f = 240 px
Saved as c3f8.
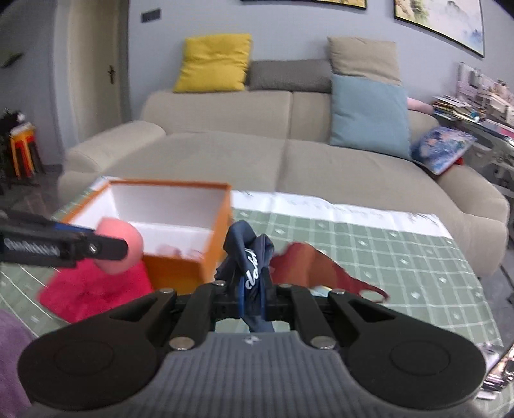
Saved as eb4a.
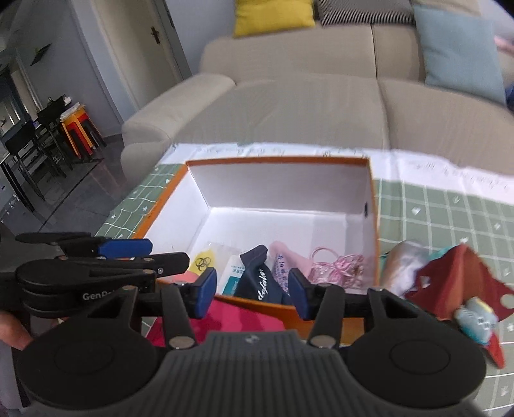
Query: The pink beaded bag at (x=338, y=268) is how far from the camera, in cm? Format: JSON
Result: {"result_cm": 27.6}
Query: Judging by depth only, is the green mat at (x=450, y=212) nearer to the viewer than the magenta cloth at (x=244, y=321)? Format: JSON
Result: {"result": false}
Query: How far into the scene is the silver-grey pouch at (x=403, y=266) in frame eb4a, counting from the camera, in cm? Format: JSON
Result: {"result_cm": 23.6}
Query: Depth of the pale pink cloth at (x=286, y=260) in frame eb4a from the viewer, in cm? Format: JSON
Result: {"result_cm": 30.0}
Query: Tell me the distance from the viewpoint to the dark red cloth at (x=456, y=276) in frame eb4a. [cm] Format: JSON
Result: {"result_cm": 19.8}
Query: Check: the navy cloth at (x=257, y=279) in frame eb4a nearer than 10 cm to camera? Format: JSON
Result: {"result": false}
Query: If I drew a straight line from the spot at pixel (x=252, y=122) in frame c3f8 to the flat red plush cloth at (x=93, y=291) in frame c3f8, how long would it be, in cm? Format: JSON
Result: {"result_cm": 116.8}
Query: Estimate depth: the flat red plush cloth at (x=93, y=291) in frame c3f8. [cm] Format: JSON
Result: {"result_cm": 21.6}
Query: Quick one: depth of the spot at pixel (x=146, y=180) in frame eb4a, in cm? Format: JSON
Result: {"result_cm": 61.1}
